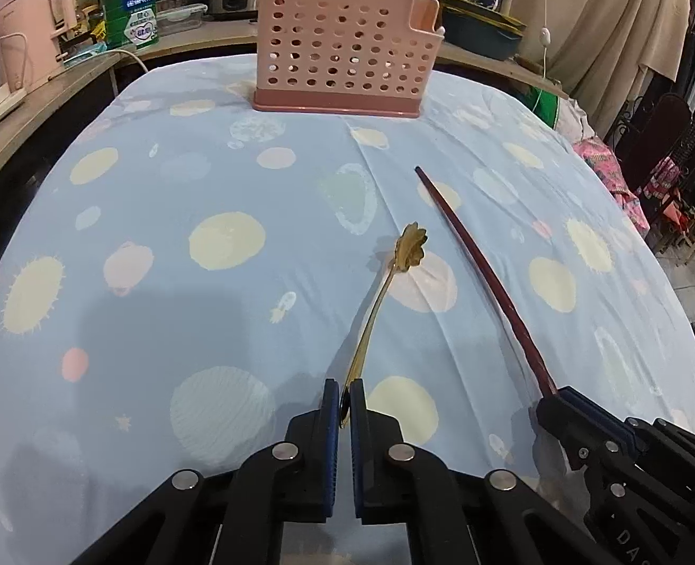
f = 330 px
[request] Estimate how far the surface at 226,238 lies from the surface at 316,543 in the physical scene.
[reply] approx. 167 mm
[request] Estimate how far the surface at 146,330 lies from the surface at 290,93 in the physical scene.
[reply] approx. 261 mm
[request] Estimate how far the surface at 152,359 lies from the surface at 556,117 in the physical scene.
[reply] approx. 1118 mm
